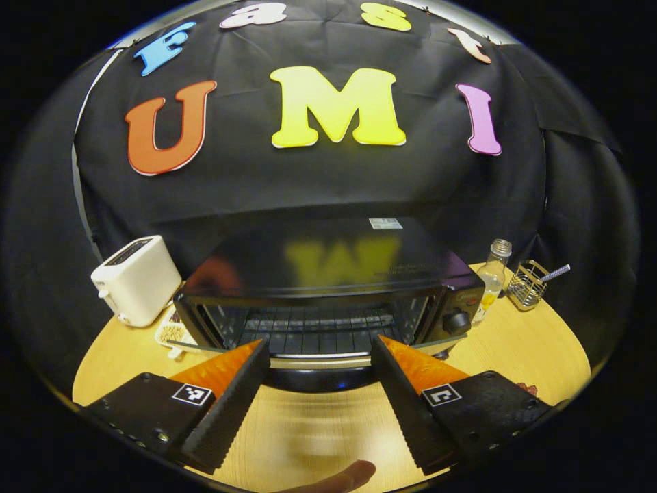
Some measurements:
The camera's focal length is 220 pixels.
<question>please estimate depth for pixel <380, 357></question>
<answer>Approx. 4.8 inches.</answer>
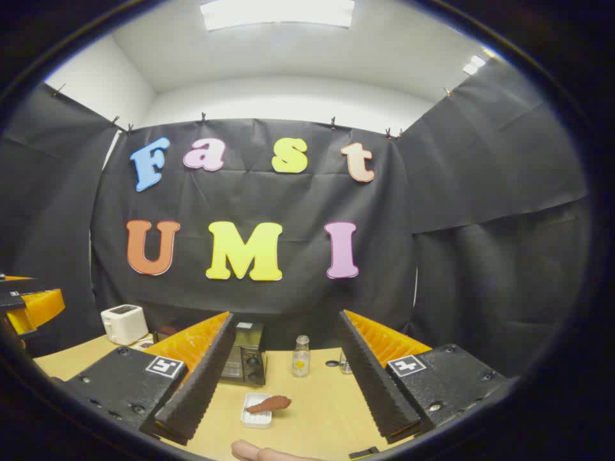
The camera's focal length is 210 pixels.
<question>please estimate depth for pixel <394, 93></question>
<answer>Approx. 77.8 inches.</answer>
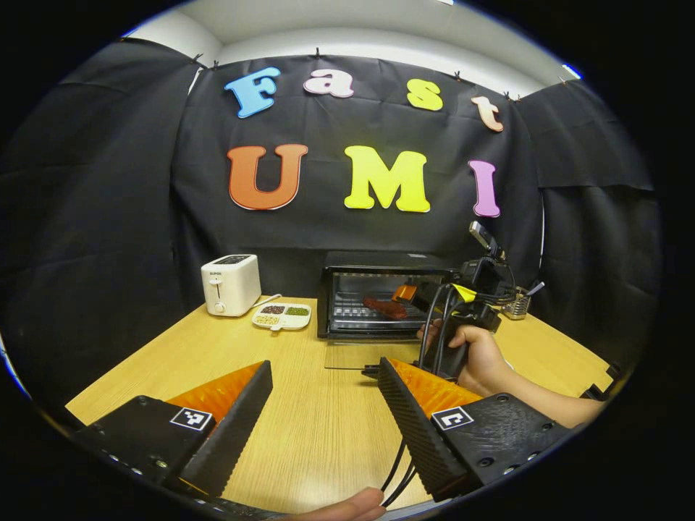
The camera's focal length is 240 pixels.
<question>please estimate depth for pixel <397, 251></question>
<answer>Approx. 32.4 inches.</answer>
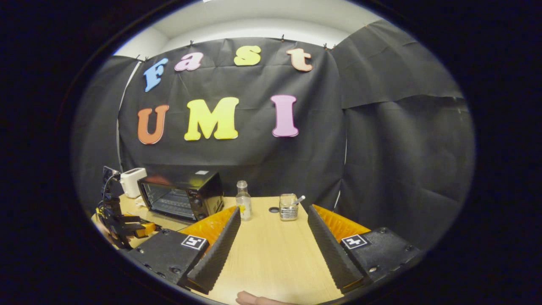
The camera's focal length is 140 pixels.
<question>please estimate depth for pixel <352, 167></question>
<answer>Approx. 31.5 inches.</answer>
